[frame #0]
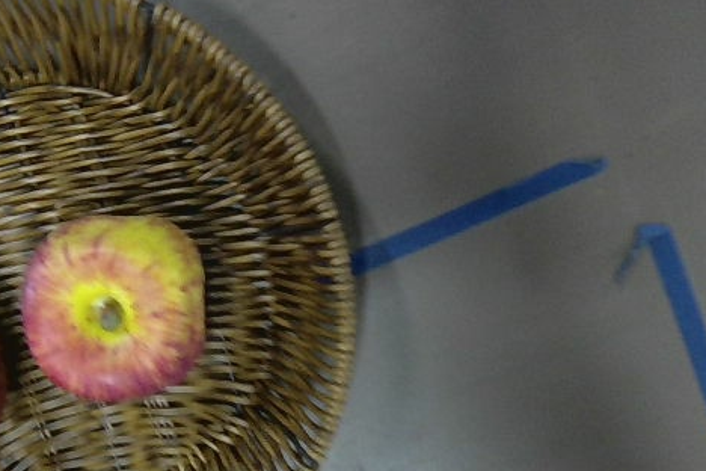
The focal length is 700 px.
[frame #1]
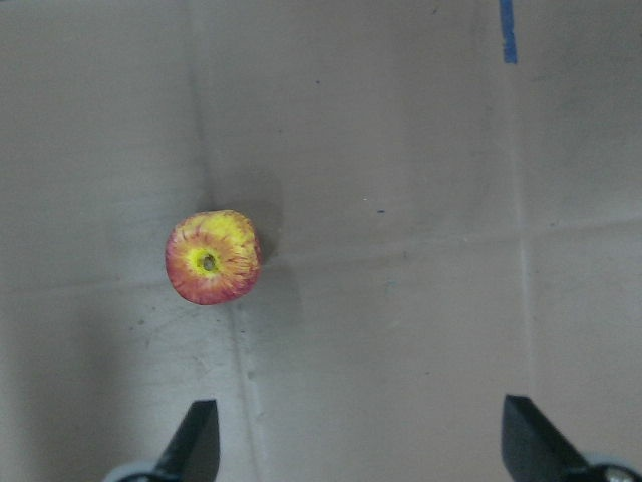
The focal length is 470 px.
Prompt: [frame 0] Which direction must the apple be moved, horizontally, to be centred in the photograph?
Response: right

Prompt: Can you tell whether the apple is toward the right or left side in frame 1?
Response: left

